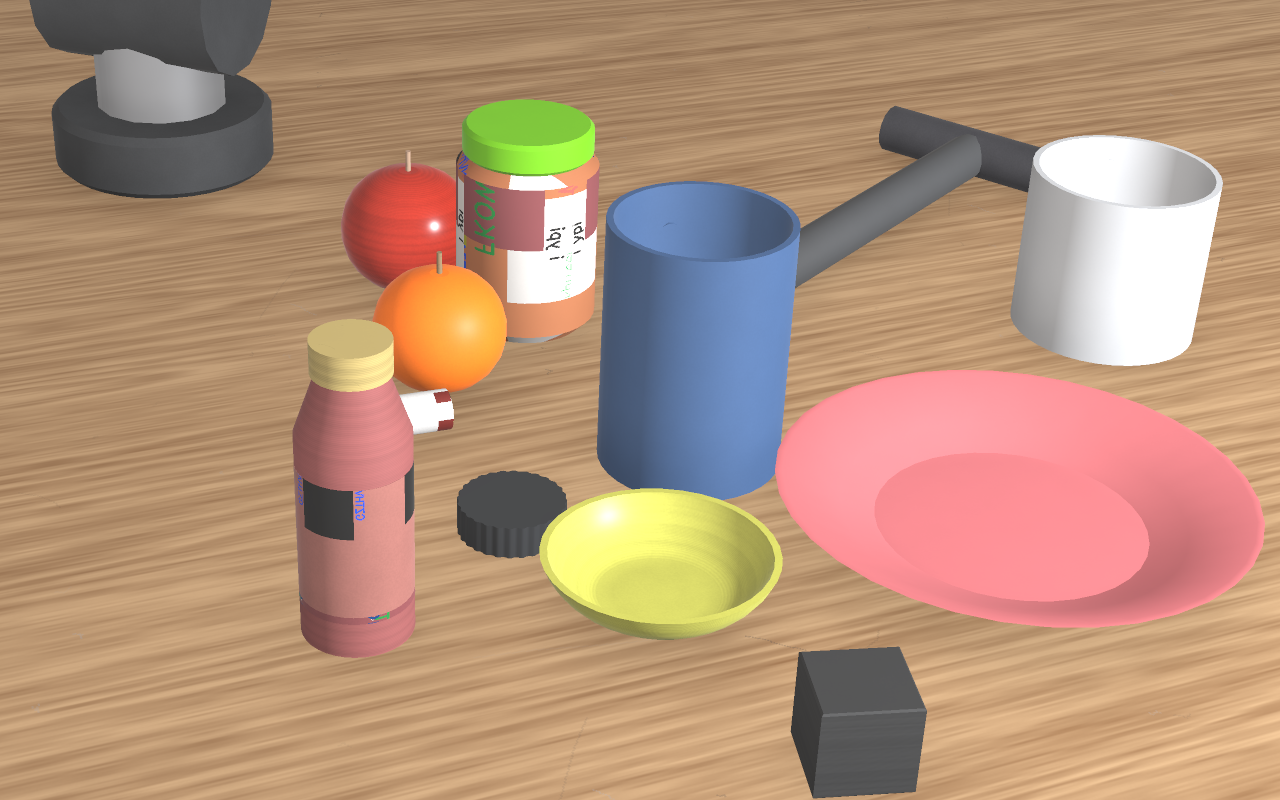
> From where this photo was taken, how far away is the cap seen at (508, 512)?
~82.7 centimeters
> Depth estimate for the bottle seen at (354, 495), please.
~72.7 centimeters
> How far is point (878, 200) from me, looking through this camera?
~109.3 centimeters
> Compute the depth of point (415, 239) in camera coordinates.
~98.9 centimeters
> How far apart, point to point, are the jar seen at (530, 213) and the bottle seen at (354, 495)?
~25.4 centimeters
